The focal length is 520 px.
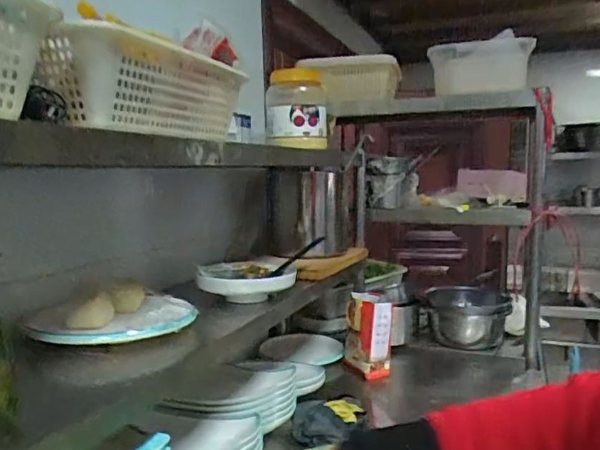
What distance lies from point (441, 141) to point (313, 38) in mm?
884

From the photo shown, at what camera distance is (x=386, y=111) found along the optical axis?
1.545m

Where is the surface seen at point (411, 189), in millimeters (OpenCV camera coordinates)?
(341, -109, 1596)

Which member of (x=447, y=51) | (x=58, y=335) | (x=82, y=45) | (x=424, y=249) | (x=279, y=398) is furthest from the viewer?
(x=424, y=249)

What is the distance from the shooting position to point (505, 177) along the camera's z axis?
61.71 inches

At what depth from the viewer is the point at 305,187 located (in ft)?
4.411

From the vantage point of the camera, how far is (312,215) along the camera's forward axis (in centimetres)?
144.3

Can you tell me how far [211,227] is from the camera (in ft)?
4.494

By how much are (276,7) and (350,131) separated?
0.631 m

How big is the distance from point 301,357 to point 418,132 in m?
1.269

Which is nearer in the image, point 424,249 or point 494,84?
point 494,84

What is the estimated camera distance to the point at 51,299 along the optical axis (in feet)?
2.906

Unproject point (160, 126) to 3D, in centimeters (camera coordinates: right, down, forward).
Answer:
(-19.1, -13.5, 71.0)

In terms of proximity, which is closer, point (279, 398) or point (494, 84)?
point (279, 398)

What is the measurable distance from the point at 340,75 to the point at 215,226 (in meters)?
0.564

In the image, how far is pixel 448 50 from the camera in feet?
4.797

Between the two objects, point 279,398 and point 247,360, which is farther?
point 247,360

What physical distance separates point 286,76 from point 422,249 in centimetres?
152.8

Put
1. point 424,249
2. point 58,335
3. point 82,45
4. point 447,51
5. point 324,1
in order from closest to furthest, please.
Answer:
1. point 82,45
2. point 58,335
3. point 447,51
4. point 324,1
5. point 424,249

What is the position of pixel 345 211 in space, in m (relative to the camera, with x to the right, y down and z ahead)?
(0.138, -0.041, 1.568)

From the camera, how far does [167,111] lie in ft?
2.357

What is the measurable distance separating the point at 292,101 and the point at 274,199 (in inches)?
10.08

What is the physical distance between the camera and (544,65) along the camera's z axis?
2567mm
